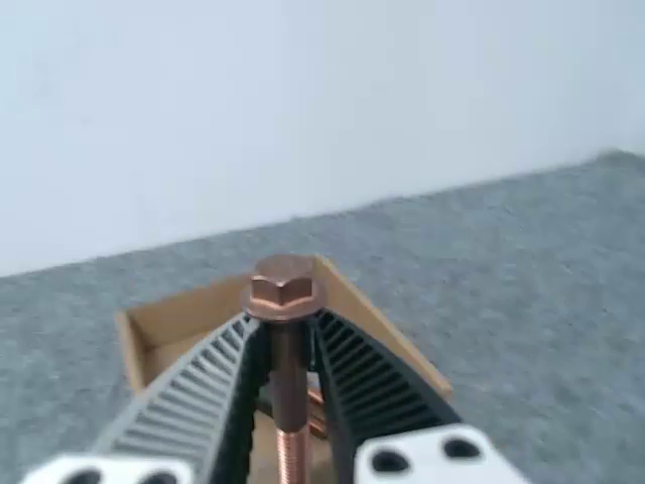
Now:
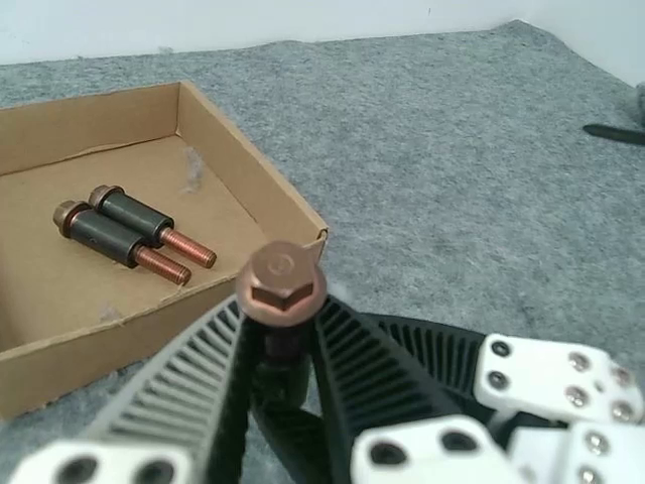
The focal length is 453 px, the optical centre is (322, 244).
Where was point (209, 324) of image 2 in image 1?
on the gripper
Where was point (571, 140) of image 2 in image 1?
out of view
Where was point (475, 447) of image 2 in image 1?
on the gripper
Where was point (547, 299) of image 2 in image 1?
out of view
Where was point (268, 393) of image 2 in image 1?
moved
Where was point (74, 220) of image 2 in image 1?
hidden
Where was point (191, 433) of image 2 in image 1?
on the gripper
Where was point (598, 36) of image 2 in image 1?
out of view
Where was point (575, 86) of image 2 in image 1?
out of view
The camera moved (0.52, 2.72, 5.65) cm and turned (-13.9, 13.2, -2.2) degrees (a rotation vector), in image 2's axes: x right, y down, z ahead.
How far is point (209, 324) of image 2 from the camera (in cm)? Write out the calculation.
Match in image 1: it moves with the camera, so can't triangulate
Depth: about 10.6 cm
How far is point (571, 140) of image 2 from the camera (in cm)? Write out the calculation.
Match in image 1: out of view, so can't triangulate
Depth: about 47.7 cm
